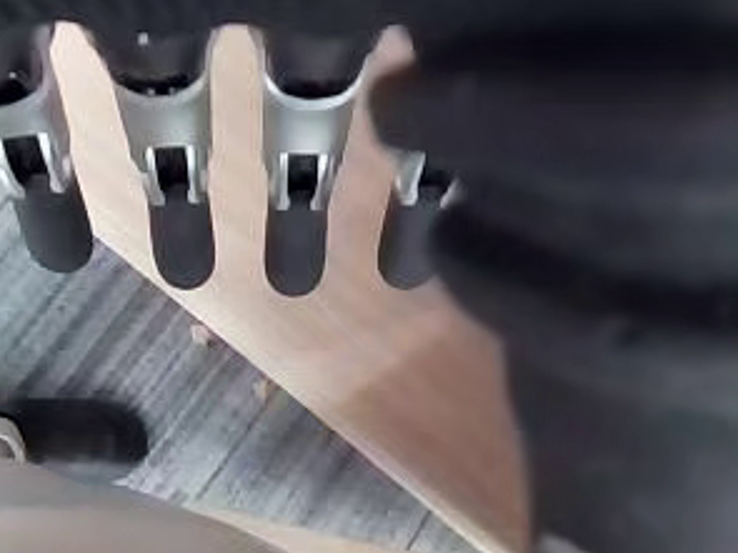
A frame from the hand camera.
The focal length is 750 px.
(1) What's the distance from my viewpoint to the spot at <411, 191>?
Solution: 140 mm
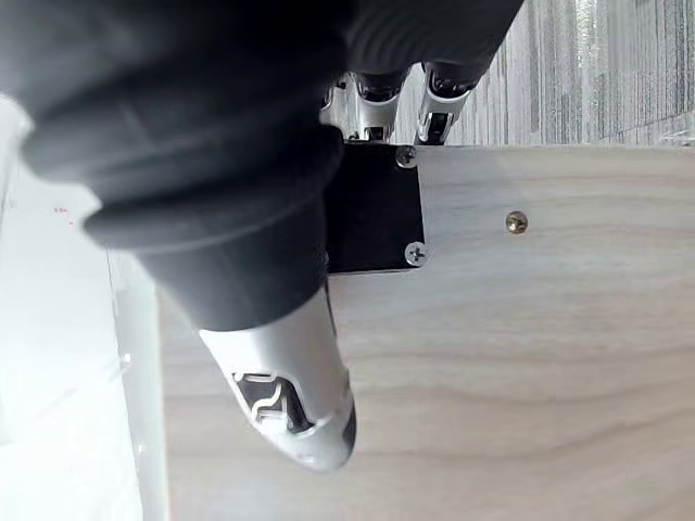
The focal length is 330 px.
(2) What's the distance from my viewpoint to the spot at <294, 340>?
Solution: 65 mm
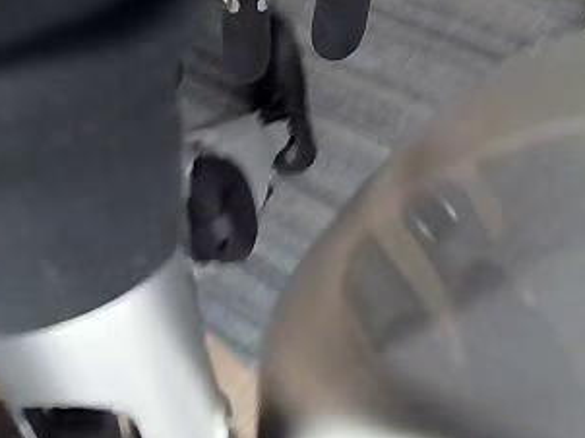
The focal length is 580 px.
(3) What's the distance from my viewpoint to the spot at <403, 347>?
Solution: 78 mm
